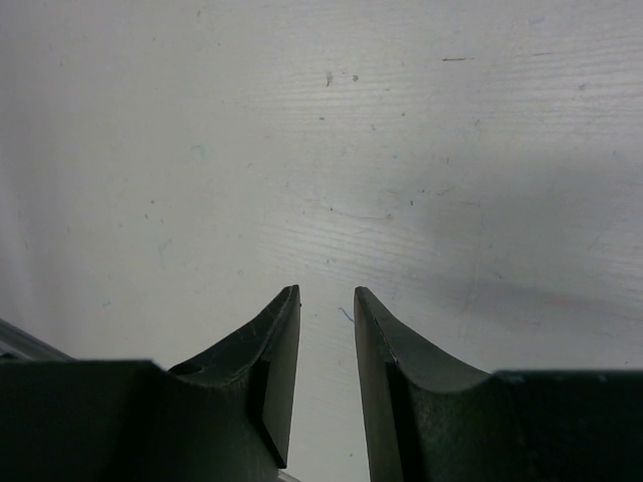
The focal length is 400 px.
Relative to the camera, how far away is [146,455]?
35 millimetres

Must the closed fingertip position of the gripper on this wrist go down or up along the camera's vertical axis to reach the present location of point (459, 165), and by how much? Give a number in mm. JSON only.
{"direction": "up", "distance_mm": 55}

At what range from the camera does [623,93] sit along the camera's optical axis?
145 millimetres

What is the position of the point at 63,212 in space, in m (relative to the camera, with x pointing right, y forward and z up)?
(-0.250, 0.367, 0.033)

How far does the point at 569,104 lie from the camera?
6.06 inches

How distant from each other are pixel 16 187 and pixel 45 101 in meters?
0.118

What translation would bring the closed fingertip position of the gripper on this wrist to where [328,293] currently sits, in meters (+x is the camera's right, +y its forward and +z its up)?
(0.000, 0.084, -0.009)

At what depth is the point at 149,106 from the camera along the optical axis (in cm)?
27.6

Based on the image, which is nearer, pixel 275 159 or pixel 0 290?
pixel 275 159

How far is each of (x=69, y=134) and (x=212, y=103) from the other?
173 mm

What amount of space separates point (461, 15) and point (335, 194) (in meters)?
0.101

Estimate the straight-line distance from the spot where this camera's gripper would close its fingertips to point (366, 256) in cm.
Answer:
7.0

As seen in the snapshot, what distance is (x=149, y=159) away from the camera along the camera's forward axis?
0.946 ft

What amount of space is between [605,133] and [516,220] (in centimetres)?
4.6

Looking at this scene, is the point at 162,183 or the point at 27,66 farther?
the point at 27,66

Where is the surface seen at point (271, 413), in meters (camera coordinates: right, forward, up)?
(-0.012, 0.082, -0.034)

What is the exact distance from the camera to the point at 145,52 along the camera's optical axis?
0.876 feet

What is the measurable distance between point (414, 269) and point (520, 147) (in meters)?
0.075

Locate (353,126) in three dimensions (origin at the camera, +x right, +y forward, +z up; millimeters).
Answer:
(12, 202, 62)

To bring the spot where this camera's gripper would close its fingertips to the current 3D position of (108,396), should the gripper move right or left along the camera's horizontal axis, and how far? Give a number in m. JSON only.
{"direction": "left", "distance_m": 0.017}

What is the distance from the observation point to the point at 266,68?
0.725 feet

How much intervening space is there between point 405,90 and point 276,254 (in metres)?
0.121

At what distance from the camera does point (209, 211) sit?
0.878 ft

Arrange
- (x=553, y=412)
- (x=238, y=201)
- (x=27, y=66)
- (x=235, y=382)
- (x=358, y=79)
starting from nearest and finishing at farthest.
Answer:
(x=553, y=412) → (x=235, y=382) → (x=358, y=79) → (x=238, y=201) → (x=27, y=66)

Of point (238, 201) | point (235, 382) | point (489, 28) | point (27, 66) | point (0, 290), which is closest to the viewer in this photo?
point (235, 382)

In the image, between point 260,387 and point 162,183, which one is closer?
point 260,387

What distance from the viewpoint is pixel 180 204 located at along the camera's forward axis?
0.923 ft
